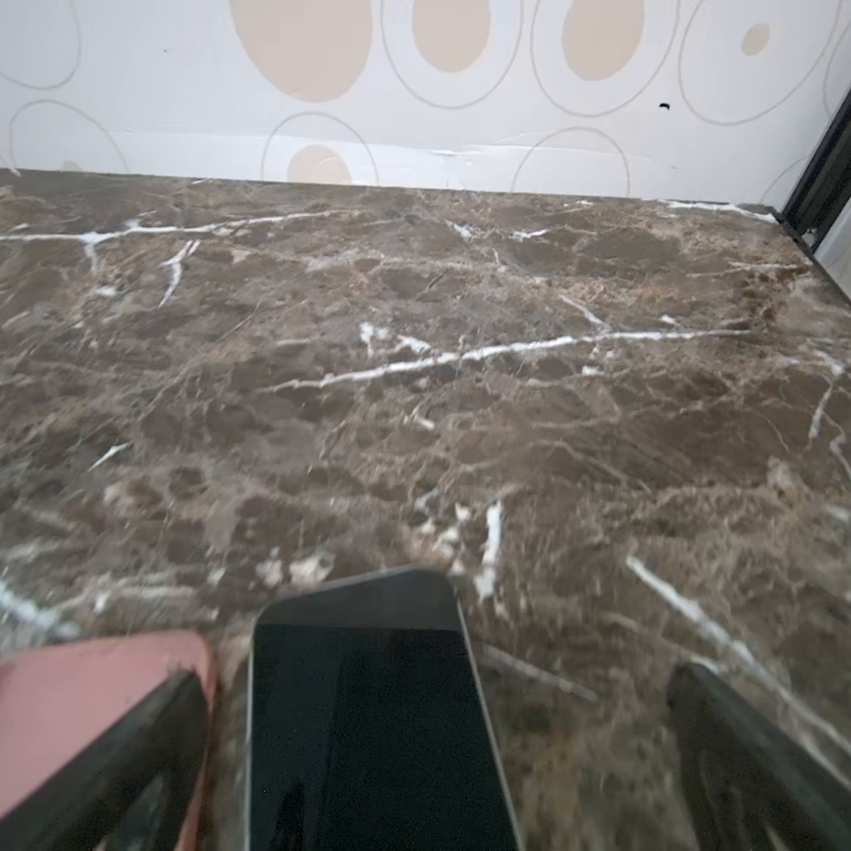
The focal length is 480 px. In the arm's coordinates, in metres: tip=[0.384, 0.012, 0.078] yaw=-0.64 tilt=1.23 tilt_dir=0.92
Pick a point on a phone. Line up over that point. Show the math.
Phone: pixel (375, 766)
Going straight down, the gripper lands at: (433, 763)
Gap right in the picture ≈ -0.017 m
Gap up in the picture ≈ -0.001 m
Picture right, in the arm's axes = (cos(yaw), sin(yaw)) = (cos(-0.64), sin(-0.64)) = (0.802, -0.597)
Picture up, in the arm's axes = (-sin(yaw), cos(yaw)) = (0.597, 0.802)
Move = gap right × picture right + gap up × picture up = -0.017 × (0.802, -0.597) + (-0.001) × (0.597, 0.802) = (-0.014, 0.009) m
New position = tip + move = (0.384, 0.012) + (-0.014, 0.009) = (0.370, 0.021) m
Distance to move = √((-0.014)² + 0.009²) = 0.017 m
Lined up before moving (within 0.02 m)? 0.017 < 0.02, so yes
